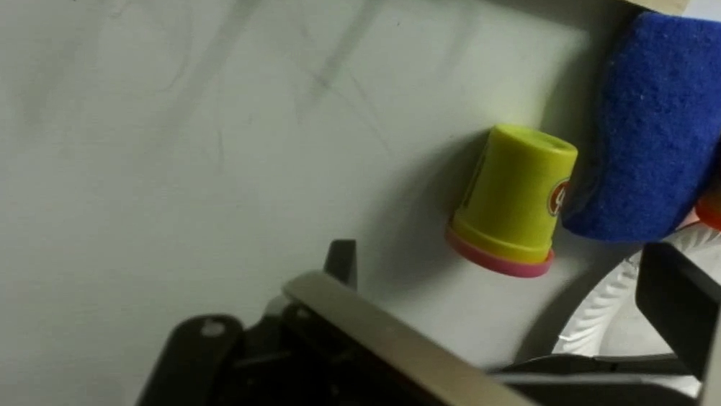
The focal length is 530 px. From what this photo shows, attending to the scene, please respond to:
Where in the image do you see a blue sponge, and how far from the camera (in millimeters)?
[657,132], 225 millimeters

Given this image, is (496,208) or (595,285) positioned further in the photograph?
(595,285)

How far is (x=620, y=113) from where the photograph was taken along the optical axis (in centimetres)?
22.1

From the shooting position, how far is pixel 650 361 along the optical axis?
0.350m

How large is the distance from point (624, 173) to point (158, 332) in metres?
0.236

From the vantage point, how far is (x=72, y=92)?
0.662 feet

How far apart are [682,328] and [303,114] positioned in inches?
6.13

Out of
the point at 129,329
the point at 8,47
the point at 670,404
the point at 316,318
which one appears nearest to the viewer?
the point at 670,404

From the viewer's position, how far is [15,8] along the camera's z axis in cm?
18.4

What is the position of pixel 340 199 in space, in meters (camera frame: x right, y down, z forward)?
(-0.009, -0.002, 0.247)

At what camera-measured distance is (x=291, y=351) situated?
111 millimetres

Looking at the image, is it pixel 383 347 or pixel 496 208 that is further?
pixel 496 208

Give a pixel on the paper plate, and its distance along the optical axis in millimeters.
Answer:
[598,304], 308 millimeters

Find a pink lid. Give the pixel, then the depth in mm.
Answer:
[498, 262], 216 mm

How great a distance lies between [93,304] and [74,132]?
87 mm

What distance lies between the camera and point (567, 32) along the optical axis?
0.729 ft

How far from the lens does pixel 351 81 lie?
0.713 ft

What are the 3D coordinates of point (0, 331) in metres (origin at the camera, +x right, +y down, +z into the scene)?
(-0.161, 0.057, 0.253)

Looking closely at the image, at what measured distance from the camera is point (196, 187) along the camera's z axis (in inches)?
9.10

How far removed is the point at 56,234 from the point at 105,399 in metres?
0.105
